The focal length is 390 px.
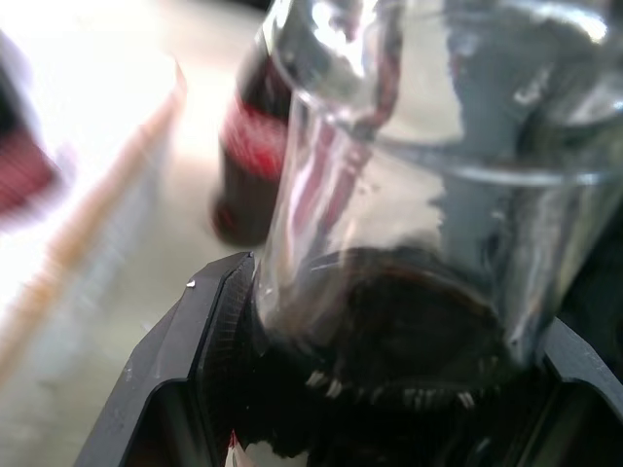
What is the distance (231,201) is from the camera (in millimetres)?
267

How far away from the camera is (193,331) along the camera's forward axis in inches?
2.44

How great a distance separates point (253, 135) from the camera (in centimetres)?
22.8

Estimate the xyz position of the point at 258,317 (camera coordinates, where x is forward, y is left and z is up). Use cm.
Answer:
(7.0, 1.0, -1.5)

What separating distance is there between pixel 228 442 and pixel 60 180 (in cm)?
15.0

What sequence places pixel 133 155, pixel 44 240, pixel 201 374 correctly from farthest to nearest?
1. pixel 133 155
2. pixel 44 240
3. pixel 201 374

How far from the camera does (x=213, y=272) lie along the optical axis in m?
0.076

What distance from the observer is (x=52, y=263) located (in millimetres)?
138

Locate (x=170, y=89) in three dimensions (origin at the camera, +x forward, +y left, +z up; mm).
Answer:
(228, 84, 87)

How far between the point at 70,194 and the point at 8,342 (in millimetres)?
68

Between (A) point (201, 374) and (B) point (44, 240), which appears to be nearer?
(A) point (201, 374)

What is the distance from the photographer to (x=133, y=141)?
0.194 metres

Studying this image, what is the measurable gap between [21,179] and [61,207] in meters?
0.018

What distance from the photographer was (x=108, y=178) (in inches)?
6.90

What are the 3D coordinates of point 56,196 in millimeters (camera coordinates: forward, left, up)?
(159, 107, 16)

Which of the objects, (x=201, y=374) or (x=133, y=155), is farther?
(x=133, y=155)

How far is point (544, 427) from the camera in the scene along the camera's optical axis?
0.060m

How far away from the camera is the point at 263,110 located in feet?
0.718

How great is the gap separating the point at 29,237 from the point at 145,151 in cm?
8.5

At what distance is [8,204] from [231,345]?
0.139m

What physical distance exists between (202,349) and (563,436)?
58 millimetres

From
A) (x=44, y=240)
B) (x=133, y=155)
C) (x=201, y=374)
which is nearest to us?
(x=201, y=374)
